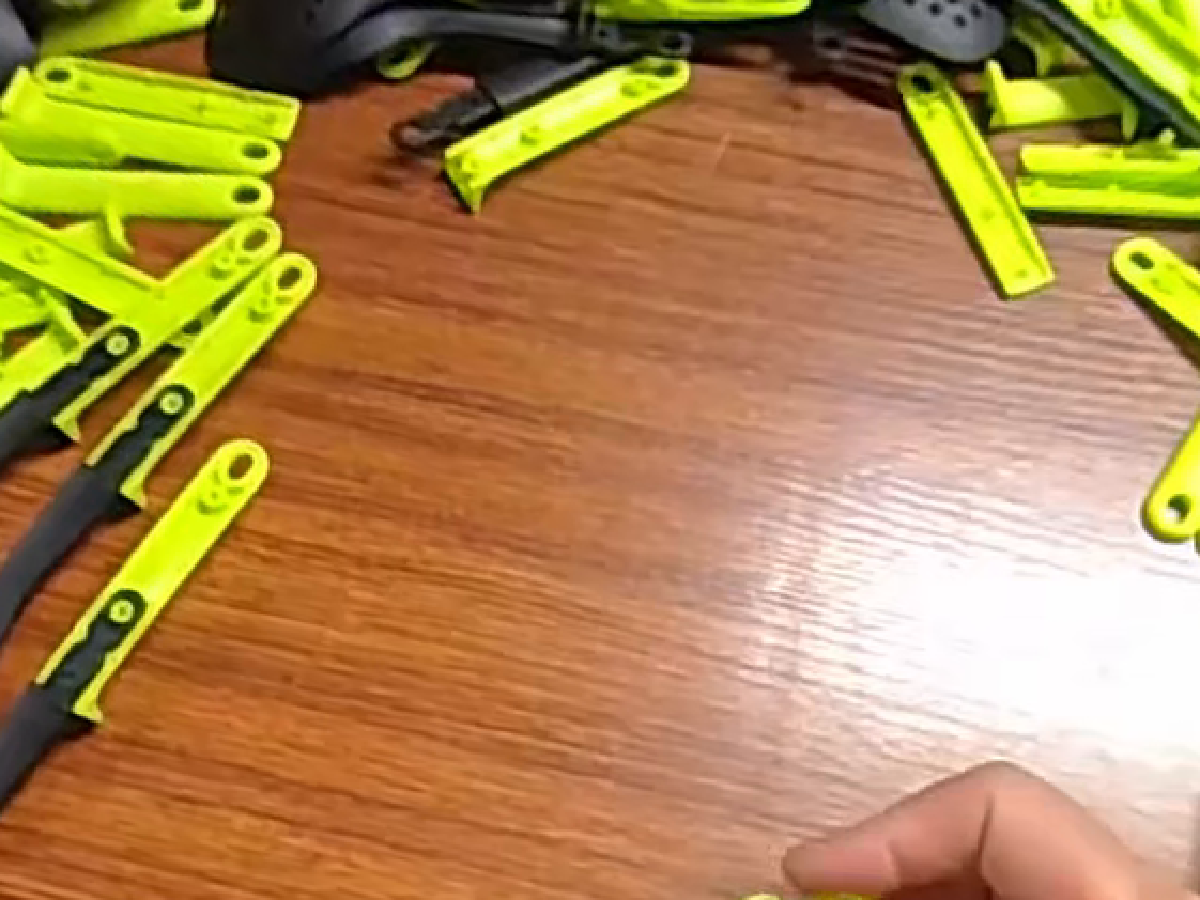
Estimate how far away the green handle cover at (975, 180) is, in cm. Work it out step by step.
Edge pixels: (909, 65), (1032, 293)
Actual size ~ 7.2 cm
Size in pixels = sqrt((1032 - 909)**2 + (293 - 65)**2) = 259 px
Focal length ~ 1440 px
Depth = focal length * actual size / size in pixels = 1440 * 7.2 / 259 = 40.0 cm
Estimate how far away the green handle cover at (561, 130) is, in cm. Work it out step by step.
Edge pixels: (455, 193), (682, 59)
Actual size ~ 7.5 cm
Size in pixels = sqrt((682 - 455)**2 + (193 - 59)**2) = 264 px
Depth = focal length * actual size / size in pixels = 1440 * 7.5 / 264 = 40.9 cm
